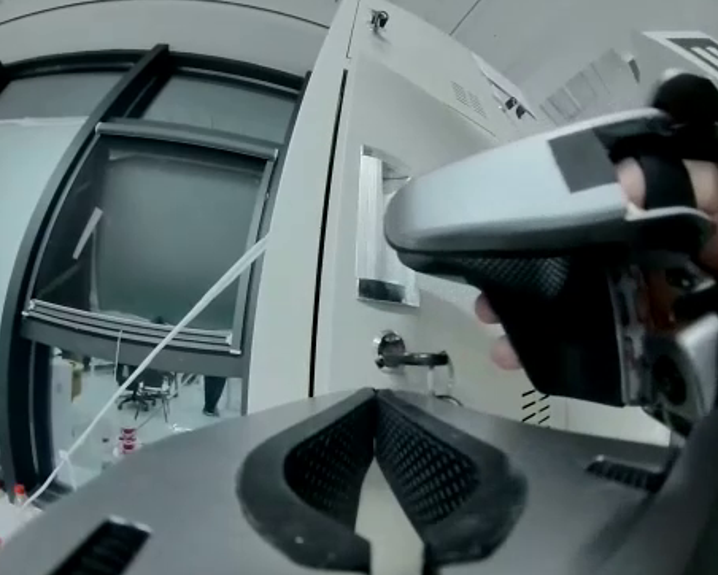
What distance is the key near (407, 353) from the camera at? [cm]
Around 15.5 centimeters.
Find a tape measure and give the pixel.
I can't find the tape measure in this picture.
